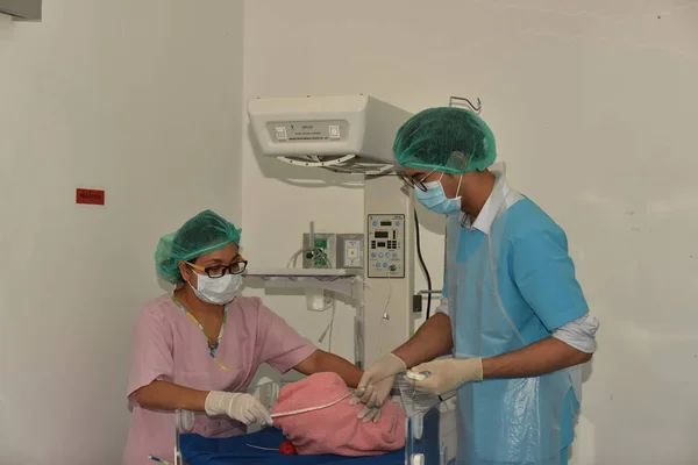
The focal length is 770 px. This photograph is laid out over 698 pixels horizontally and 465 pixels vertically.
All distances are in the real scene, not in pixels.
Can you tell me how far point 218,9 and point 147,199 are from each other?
3.13ft

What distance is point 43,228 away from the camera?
6.97 feet

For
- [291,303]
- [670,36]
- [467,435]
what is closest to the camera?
[467,435]

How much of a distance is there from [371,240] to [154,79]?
938mm

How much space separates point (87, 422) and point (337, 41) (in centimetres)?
179

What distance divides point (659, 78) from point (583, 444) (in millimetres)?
1374

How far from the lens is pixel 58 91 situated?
2.18 meters

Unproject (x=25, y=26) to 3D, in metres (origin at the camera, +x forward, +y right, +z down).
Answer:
(2.06, -0.86, -0.55)

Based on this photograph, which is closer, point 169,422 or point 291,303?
point 169,422

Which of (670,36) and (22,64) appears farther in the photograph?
(670,36)

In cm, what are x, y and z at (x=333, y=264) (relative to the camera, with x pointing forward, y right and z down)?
(317, -6, 13)

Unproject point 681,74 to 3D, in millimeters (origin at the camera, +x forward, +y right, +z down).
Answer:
(2766, 1188, -564)

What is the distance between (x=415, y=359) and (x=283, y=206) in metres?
1.33

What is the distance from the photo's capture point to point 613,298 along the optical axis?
9.32 feet

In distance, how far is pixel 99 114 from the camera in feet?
7.74

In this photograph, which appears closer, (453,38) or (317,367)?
(317,367)

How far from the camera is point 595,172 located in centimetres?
288

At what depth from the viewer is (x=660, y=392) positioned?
278cm

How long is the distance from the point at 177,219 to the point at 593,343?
1.61 metres

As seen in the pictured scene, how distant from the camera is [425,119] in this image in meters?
1.91

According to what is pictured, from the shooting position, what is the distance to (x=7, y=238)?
1.99 meters

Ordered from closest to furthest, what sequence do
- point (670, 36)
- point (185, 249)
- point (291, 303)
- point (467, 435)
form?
1. point (467, 435)
2. point (185, 249)
3. point (670, 36)
4. point (291, 303)

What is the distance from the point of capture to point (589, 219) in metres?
2.87
